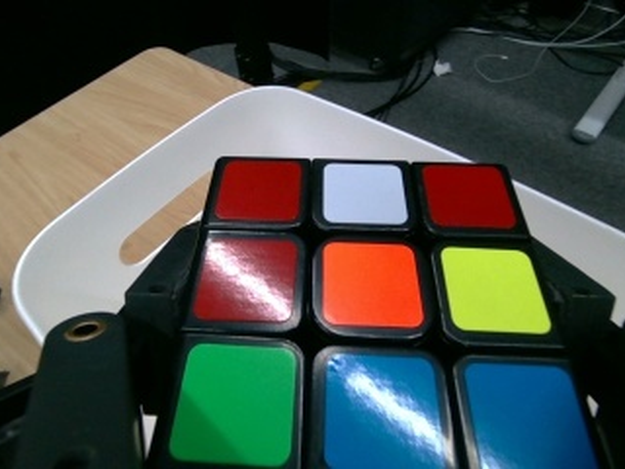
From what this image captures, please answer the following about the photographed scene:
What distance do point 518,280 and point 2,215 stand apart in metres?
0.474

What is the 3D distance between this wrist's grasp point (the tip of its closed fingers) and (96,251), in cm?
16.7

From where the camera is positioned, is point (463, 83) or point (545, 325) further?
point (463, 83)

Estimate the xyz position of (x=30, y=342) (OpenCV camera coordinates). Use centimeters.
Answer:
(-21.9, 8.4, 32.8)

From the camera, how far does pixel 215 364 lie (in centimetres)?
6.2

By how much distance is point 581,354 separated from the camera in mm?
73

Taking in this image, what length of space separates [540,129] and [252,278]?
4.930 ft

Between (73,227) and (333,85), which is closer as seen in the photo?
(73,227)

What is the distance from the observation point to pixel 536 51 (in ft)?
5.192

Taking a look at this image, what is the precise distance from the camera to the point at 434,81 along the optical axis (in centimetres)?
152.3

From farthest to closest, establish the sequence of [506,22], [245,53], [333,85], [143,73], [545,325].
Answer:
[506,22], [333,85], [245,53], [143,73], [545,325]

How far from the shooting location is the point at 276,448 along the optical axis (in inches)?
2.16

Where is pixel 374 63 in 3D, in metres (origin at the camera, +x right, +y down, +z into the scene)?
(0.225, -0.625, 1.549)

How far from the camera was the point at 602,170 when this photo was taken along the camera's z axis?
4.011 ft

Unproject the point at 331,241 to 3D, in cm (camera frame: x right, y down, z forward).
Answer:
(0.3, 0.1, 7.7)

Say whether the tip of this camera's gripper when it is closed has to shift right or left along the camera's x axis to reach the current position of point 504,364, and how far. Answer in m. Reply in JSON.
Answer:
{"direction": "right", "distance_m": 0.019}

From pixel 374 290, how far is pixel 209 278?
1.09 inches

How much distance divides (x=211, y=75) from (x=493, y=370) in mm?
532

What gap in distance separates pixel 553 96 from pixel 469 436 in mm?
1664

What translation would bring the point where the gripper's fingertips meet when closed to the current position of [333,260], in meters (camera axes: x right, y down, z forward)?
(-0.006, -0.002, -0.038)

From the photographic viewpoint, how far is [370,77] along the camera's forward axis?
5.124 ft

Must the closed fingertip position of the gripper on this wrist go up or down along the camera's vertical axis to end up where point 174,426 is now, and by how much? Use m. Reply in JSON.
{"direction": "down", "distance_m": 0.019}

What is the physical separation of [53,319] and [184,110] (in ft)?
1.123

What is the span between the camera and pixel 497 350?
0.064 meters

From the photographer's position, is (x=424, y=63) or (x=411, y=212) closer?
(x=411, y=212)

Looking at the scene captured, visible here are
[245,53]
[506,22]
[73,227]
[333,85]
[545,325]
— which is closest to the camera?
[545,325]

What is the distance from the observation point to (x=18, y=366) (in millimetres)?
318
